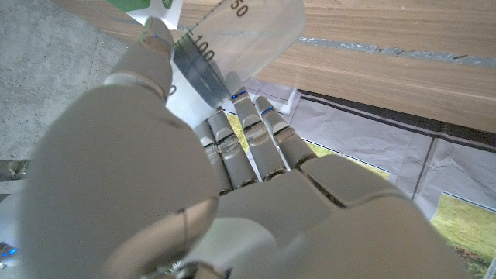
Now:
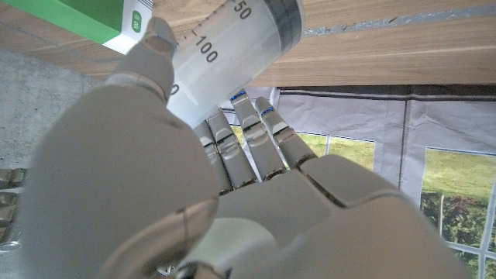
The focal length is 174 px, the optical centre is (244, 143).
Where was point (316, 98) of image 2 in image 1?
[337, 112]
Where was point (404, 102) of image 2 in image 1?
[431, 139]
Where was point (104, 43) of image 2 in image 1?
[127, 12]
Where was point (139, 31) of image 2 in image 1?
[169, 6]
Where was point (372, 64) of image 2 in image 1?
[411, 94]
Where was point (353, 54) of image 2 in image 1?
[394, 79]
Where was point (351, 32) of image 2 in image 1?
[403, 58]
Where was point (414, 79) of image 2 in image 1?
[449, 118]
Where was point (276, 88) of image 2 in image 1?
[297, 91]
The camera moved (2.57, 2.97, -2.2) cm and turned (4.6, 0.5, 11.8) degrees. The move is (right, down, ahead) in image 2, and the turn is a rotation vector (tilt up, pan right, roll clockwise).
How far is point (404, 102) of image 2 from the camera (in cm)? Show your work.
Same point in image 1: (431, 139)
Lens distortion: small
Without the rotation = (431, 139) rotated by (-4.6, -0.5, -11.8) degrees = (423, 115)
Parallax in x = 423 - 404 = 19 px
Pixels from centre = 423 - 244 = 179 px
Depth = (focal length * move right - pixels from centre * move ahead) / parallax = (174 * 2.57 - 179 * (-2.2)) / 19 = (447.18 - (-393.8)) / 19 = 840.98 / 19 = 44.3 cm
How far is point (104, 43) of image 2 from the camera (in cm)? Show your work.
Same point in image 1: (127, 12)
Lens distortion: small, but non-square pixels can throw off triangulation
Depth by eye: about 23.6 cm
